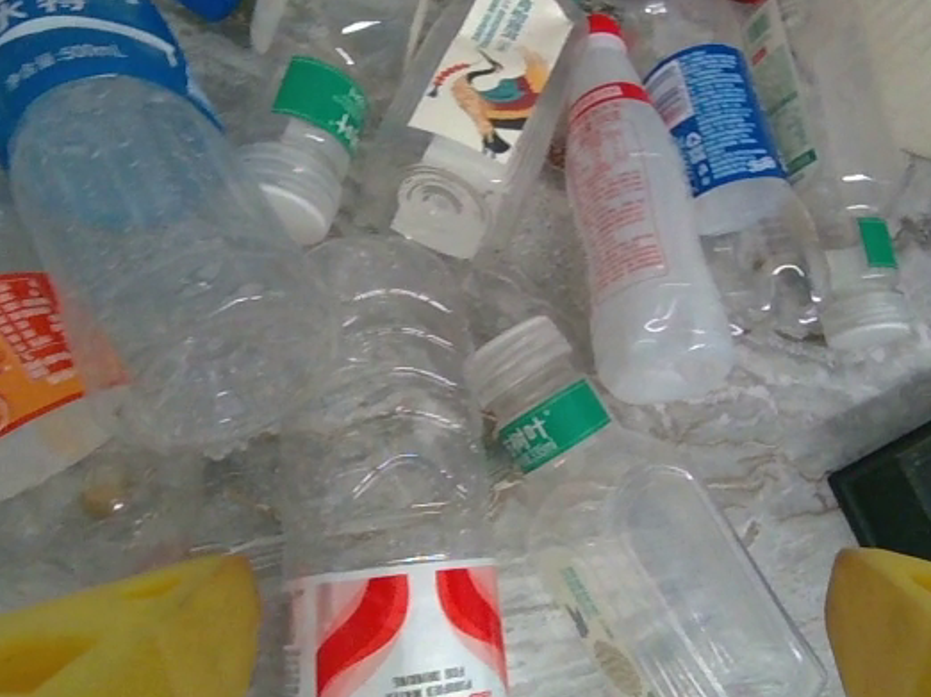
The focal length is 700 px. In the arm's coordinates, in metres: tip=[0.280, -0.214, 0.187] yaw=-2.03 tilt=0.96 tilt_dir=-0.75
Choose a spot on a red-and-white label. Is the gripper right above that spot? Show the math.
Red-and-white label: pixel (400, 647)
Where the gripper would land: (380, 629)
Gap right in the picture ≈ 0.006 m
Gap up in the picture ≈ -0.005 m
Picture right, in the arm's axes = (cos(yaw), sin(yaw)) = (cos(-2.03), sin(-2.03)) = (-0.443, -0.896)
Picture up, in the arm's axes = (-sin(yaw), cos(yaw)) = (0.896, -0.443)
Move = gap right × picture right + gap up × picture up = 0.006 × (-0.443, -0.896) + (-0.005) × (0.896, -0.443) = (-0.007, -0.003) m
Target = tip + move = (0.280, -0.214) + (-0.007, -0.003) = (0.273, -0.217) m
Distance to move = √((-0.007)² + (-0.003)²) = 0.008 m
Lined up (within 0.02 m)? 0.008 < 0.02, so yes
